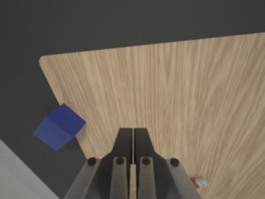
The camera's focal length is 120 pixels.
straight-line distance point column 180, row 57 to the block near column 59, row 127 (m):
0.142
point column 175, row 144 to point column 169, row 142 straight line (m):
0.008
point column 180, row 55 distance from lens (m):
0.092
z offset point column 86, row 138 from the block near column 59, row 127 (m):
0.048
more remote of point column 151, row 115 and point column 180, row 57:
point column 151, row 115
point column 37, row 77 observed depth (m):
0.140
depth of point column 175, row 144 (m):
0.141
point column 169, row 142 camera range (m):
0.142
